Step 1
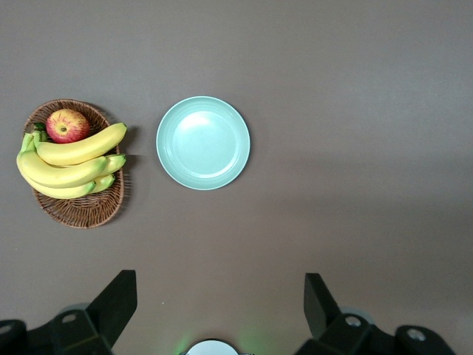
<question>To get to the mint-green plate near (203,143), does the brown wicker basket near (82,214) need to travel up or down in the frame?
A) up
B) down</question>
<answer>A</answer>
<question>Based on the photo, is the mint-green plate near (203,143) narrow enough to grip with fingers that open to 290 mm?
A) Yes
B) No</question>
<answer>A</answer>
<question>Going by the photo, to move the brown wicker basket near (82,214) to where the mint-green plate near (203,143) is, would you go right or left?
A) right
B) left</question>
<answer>A</answer>
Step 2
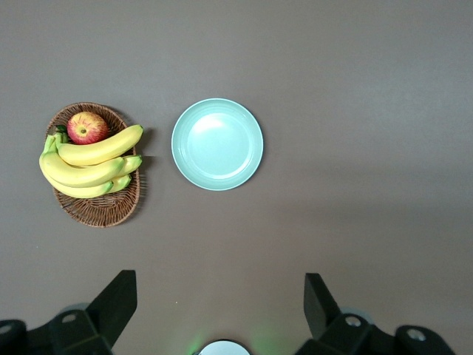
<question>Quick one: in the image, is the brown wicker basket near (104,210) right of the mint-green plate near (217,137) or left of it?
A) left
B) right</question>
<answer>A</answer>
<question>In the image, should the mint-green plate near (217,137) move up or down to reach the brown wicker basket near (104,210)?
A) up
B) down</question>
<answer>B</answer>
